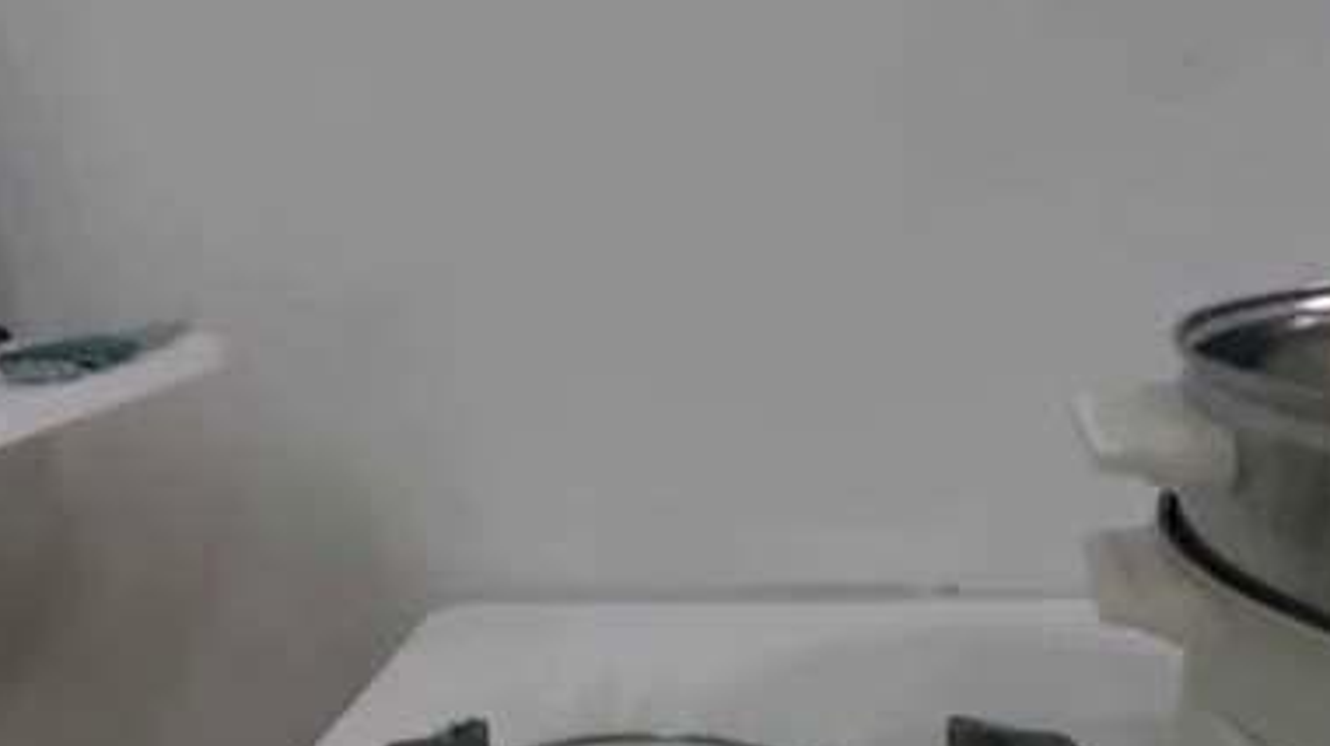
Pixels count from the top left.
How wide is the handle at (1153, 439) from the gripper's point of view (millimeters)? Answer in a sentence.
A grasp on the handle at (1153, 439) requires a jaw opening of about 48 mm.
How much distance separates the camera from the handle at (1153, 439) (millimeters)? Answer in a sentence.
The handle at (1153, 439) has a depth from the camera of 388 mm.
